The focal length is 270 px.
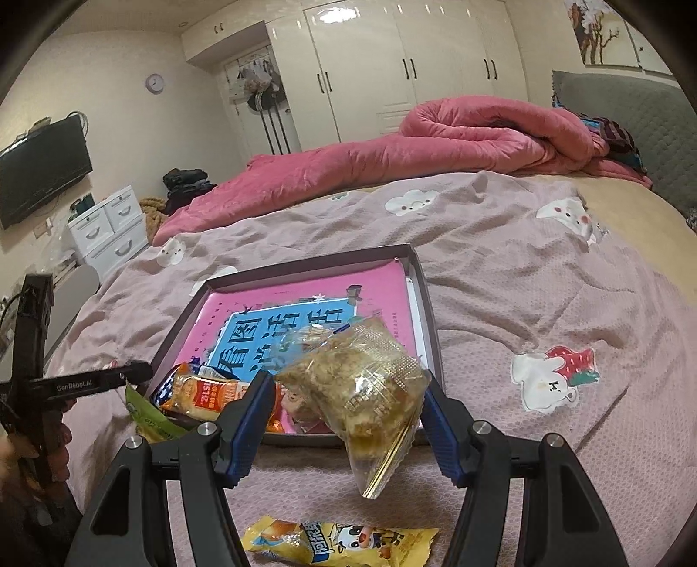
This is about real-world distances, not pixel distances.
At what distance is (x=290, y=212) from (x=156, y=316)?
0.331m

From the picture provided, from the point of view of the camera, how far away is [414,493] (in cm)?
13.6

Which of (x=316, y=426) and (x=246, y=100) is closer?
(x=316, y=426)

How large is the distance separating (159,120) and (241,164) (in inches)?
56.70

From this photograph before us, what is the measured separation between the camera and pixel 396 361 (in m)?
0.107

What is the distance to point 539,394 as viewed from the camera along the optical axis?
0.516ft

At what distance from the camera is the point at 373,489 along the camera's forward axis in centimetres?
8.7

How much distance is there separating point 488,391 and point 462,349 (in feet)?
0.161

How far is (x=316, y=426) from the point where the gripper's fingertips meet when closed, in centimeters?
7.1

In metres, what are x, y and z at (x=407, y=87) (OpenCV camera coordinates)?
(0.579, -2.015, 1.822)

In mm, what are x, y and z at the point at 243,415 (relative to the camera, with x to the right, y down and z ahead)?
(-36, 39, 84)

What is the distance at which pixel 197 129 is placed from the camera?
208.5 cm

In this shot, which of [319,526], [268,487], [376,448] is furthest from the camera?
[268,487]

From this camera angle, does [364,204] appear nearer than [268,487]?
No

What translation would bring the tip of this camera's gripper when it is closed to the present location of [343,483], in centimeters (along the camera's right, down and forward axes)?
(-0.3, 8.6, 2.6)

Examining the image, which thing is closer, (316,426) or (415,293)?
(316,426)

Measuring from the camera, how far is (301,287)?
346mm

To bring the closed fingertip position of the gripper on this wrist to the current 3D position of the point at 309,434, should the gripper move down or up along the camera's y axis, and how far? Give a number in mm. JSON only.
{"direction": "down", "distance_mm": 48}

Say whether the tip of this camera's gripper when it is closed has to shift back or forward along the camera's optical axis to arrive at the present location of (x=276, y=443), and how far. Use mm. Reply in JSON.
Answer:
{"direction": "forward", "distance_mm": 47}

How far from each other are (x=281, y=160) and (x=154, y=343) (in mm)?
853

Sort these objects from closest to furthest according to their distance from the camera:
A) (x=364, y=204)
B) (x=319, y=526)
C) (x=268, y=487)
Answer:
(x=319, y=526)
(x=268, y=487)
(x=364, y=204)

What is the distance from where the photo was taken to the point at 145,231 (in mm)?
1321

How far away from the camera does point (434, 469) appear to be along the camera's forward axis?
0.479 ft

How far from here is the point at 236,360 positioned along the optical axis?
27.0cm

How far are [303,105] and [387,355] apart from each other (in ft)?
9.120

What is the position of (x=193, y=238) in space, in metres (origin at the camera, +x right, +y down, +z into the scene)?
(-0.365, -0.158, 0.553)

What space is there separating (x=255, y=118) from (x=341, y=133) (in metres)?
1.343
